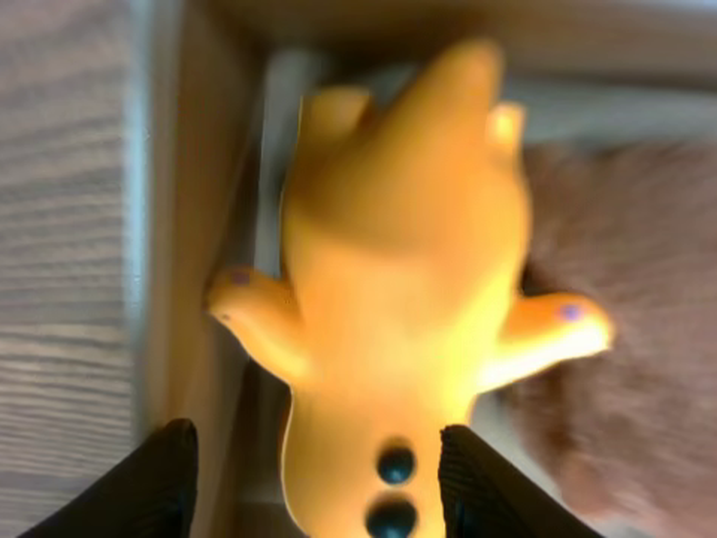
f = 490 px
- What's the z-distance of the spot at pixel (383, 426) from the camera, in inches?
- 4.6 inches
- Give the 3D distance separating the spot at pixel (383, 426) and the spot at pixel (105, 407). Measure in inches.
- 5.4 inches
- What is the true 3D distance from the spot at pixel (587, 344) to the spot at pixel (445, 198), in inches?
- 2.0 inches
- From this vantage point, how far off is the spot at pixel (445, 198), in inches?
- 4.4 inches
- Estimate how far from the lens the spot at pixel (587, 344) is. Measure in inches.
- 4.9 inches
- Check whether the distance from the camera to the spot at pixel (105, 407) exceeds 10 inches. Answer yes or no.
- no
